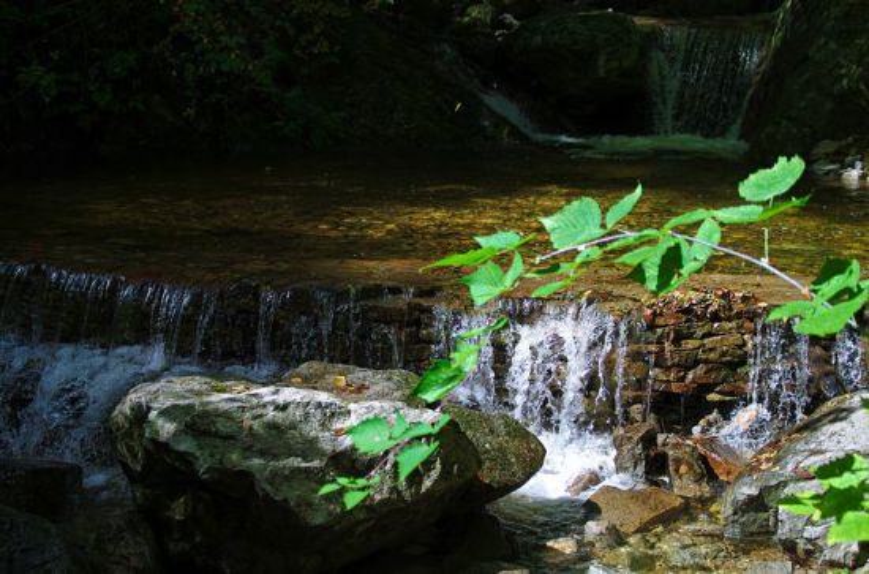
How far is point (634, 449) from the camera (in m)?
5.168
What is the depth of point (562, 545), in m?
4.441
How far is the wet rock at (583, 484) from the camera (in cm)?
510.2
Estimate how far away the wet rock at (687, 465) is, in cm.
498.8
